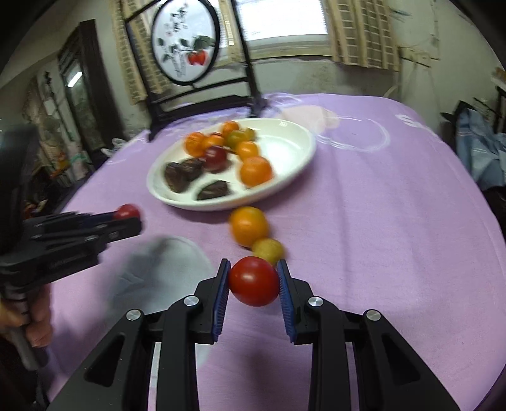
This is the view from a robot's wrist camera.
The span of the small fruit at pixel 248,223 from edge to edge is 0.035 meters.
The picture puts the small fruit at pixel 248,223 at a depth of 0.174 meters.
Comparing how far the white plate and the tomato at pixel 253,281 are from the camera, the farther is the white plate.
